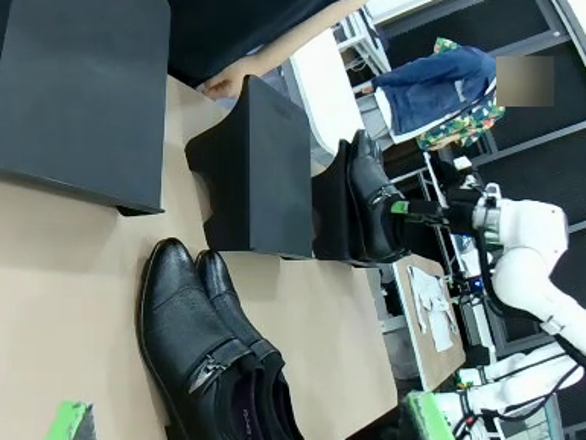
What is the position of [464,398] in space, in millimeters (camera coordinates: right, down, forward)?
(733, 735, 2161)

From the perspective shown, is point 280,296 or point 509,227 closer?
point 280,296

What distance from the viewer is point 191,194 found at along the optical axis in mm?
728

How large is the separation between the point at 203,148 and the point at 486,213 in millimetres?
564

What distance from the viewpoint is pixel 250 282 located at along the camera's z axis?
798 mm

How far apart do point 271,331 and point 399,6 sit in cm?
520.7

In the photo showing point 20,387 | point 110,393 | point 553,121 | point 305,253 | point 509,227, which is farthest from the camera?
point 553,121

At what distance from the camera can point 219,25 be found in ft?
2.697

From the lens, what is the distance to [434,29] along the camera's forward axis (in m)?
5.360

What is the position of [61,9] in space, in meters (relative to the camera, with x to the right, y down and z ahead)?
(-0.200, -0.189, 0.435)

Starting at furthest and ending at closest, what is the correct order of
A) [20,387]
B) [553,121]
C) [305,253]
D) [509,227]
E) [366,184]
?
[553,121]
[366,184]
[509,227]
[305,253]
[20,387]

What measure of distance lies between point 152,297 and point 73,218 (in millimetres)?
116

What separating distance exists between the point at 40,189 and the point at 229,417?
0.282 metres

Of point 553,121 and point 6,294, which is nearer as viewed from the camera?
point 6,294

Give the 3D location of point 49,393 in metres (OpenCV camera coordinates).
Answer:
(-0.201, 0.143, 0.411)

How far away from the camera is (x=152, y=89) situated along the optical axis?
0.551m

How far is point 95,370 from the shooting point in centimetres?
46.9

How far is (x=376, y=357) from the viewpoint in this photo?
1221 millimetres

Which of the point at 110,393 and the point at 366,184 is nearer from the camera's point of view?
the point at 110,393

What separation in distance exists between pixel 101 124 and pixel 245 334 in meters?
0.280

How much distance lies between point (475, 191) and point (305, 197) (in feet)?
1.263

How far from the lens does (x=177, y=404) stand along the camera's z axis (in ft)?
1.680

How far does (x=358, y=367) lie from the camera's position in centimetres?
109.4
